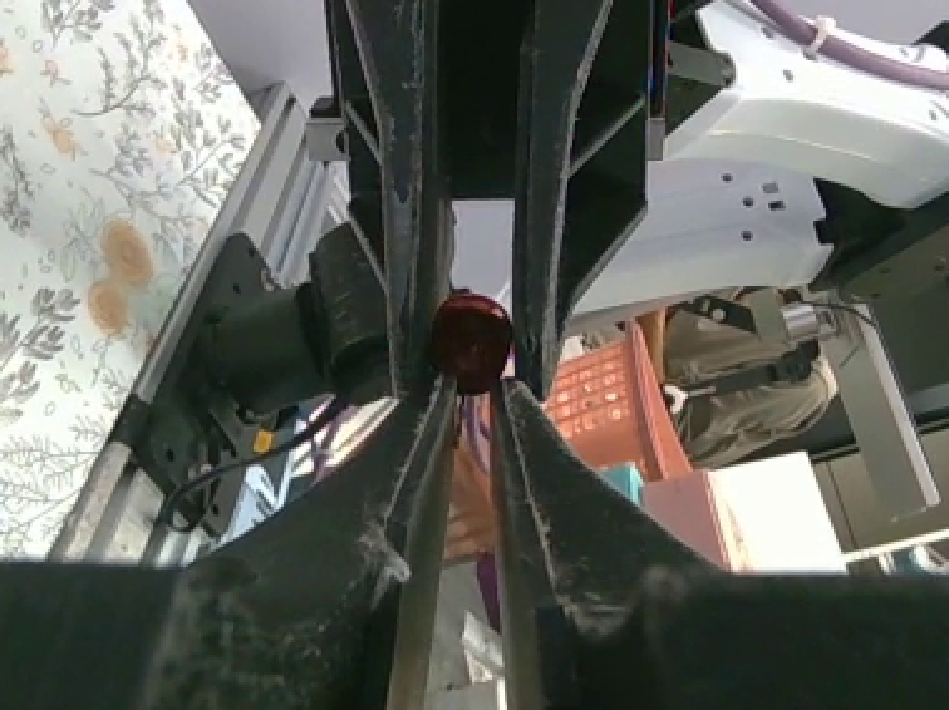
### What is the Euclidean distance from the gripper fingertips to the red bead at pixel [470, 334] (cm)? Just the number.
1.2

